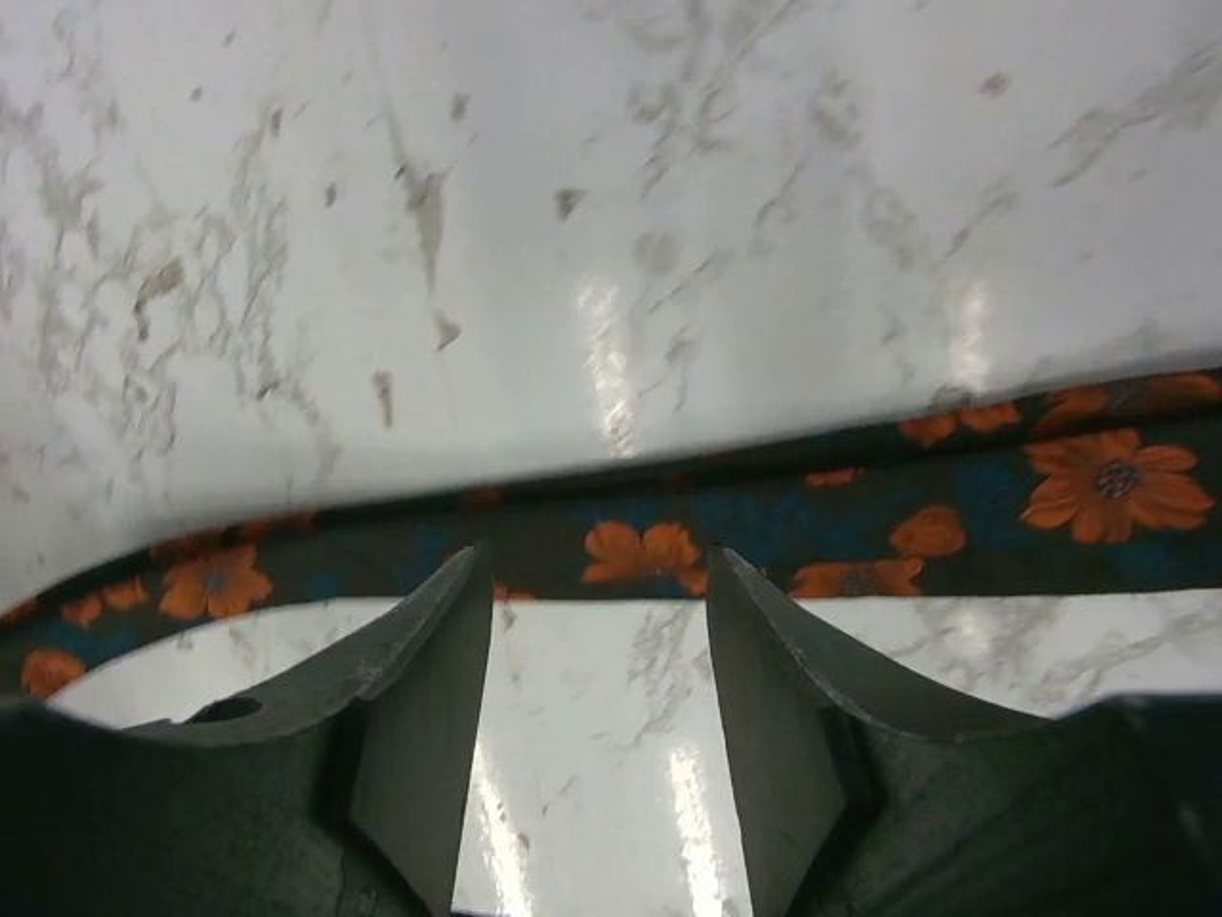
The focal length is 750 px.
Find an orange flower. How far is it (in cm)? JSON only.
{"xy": [1104, 482], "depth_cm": 20.3}
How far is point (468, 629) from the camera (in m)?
0.12
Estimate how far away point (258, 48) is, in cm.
24.2
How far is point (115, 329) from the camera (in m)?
0.30
